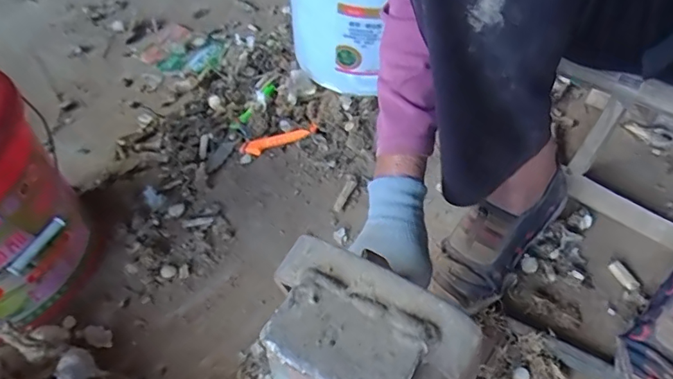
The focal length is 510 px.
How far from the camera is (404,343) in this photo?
0.144m

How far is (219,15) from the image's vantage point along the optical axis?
101.4cm

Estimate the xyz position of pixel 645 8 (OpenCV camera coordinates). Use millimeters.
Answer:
(220, -129, 362)

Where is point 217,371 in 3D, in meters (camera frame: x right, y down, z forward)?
(-0.131, 0.200, 0.560)

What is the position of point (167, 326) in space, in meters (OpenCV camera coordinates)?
(-0.201, 0.162, 0.605)

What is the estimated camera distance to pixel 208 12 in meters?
1.021

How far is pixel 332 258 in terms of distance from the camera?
16.7 centimetres

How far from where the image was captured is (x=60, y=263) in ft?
2.016

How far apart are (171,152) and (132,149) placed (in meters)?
0.076

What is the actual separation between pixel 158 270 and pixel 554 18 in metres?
0.530

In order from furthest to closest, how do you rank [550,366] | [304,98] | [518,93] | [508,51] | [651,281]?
[304,98] → [651,281] → [550,366] → [518,93] → [508,51]

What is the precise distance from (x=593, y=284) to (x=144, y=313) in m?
0.525

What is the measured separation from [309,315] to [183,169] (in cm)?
62.2

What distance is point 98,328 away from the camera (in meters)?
0.612

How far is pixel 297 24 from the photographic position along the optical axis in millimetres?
770

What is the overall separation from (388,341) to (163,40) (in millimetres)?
952

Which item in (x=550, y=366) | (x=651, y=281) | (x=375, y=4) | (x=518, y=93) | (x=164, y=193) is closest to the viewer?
(x=518, y=93)

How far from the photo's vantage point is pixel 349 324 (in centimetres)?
14.9

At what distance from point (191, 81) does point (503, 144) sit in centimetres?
58.8

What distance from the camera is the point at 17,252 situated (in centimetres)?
54.5

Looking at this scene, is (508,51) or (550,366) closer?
(508,51)

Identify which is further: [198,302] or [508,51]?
[198,302]
